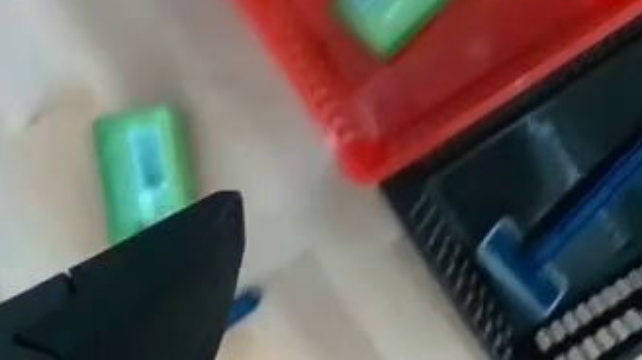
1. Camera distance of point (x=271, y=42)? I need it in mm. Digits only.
243
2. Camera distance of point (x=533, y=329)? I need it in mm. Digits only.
281
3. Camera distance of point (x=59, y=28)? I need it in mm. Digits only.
317
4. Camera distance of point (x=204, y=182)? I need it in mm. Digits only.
311
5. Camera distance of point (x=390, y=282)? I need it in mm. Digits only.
301
